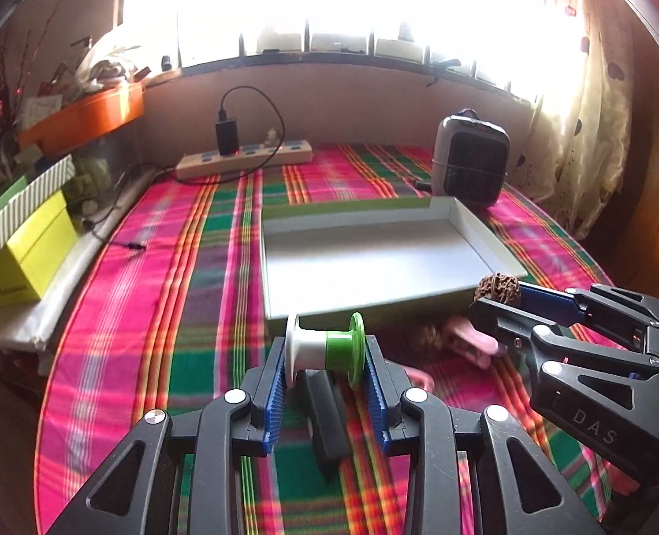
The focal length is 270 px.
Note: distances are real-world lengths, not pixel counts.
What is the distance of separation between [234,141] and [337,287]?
36.5 cm

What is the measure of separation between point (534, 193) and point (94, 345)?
3.376 ft

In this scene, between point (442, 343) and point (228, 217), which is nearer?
point (442, 343)

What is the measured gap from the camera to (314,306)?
0.222 meters

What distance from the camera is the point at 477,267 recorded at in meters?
0.267

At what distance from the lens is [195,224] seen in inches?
12.28

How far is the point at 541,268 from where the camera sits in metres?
0.276

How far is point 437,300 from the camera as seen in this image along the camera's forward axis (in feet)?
0.641

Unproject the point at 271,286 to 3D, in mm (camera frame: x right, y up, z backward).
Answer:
(-51, -17, -236)

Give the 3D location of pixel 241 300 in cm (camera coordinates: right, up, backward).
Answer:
(-7.6, -2.8, -22.6)

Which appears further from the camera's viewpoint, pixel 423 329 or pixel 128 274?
pixel 128 274

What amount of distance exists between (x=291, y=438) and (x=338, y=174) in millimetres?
393

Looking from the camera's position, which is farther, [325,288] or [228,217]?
[228,217]

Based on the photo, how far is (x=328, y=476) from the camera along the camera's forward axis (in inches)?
4.94

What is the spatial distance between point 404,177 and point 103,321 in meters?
0.482

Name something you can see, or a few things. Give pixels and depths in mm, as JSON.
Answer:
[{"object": "green-and-white spool", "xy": [325, 349], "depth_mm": 102}]

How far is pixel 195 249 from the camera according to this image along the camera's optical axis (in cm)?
27.6

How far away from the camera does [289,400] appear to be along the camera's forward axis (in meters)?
0.163
